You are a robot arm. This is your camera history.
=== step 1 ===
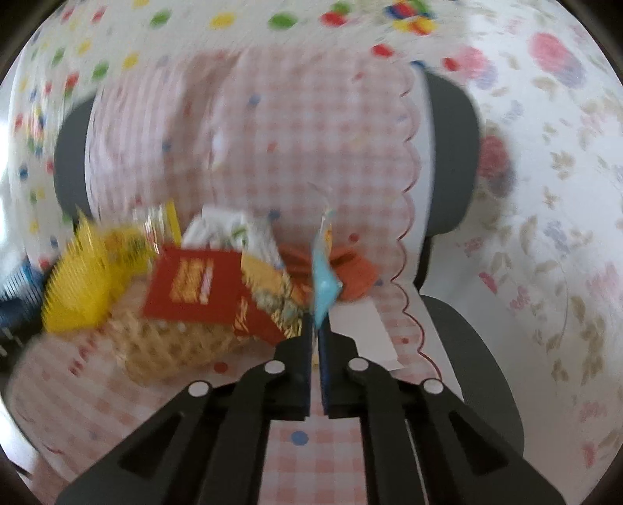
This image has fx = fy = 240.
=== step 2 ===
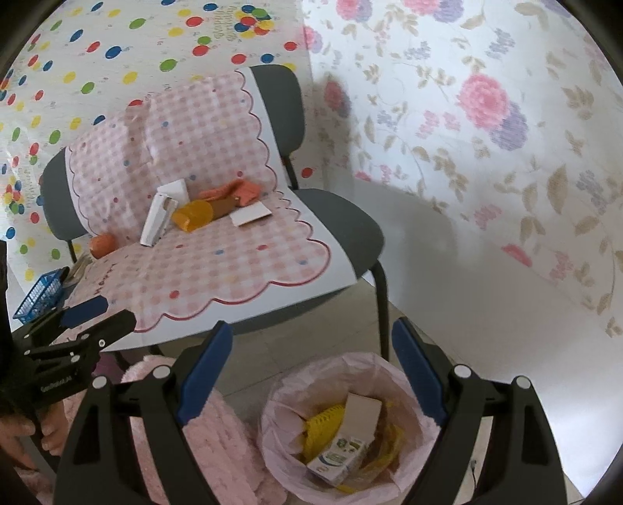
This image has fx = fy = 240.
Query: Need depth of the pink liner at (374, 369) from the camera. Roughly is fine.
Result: around 0.38 metres
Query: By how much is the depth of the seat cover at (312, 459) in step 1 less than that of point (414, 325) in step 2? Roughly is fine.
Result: 0.60 metres
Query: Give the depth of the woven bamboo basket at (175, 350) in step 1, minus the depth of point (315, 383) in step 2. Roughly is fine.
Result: -0.23 metres
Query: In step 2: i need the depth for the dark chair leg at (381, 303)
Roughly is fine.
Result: around 0.37 metres
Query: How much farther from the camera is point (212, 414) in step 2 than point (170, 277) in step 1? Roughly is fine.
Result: 0.04 metres
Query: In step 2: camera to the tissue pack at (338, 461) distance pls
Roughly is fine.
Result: around 0.33 metres
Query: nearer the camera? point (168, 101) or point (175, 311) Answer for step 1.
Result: point (175, 311)
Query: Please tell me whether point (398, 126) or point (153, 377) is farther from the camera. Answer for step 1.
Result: point (398, 126)
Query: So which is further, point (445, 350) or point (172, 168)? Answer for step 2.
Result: point (445, 350)
